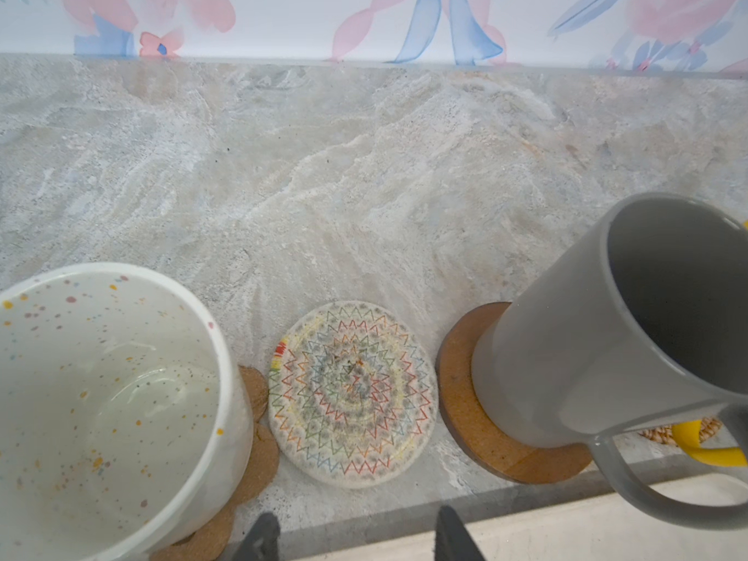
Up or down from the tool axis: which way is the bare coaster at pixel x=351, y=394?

down

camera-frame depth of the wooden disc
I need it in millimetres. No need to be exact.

226 mm

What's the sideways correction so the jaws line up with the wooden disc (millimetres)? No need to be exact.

68 mm right

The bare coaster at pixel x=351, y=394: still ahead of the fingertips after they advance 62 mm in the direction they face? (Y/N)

Y

